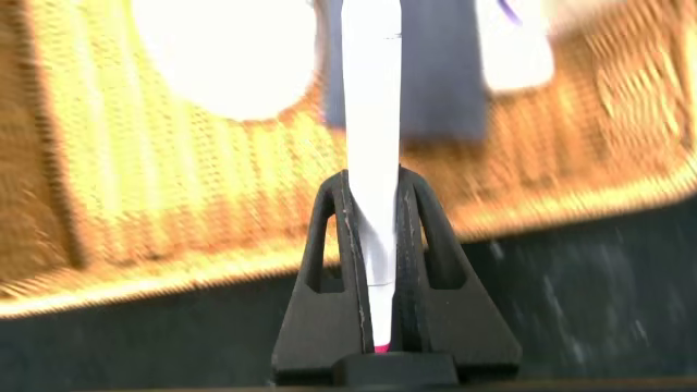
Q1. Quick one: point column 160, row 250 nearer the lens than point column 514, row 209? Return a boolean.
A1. false

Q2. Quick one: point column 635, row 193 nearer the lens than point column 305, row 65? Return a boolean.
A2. true

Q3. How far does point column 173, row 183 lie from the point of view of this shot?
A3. 24.4 cm

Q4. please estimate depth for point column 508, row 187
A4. 23.4 cm

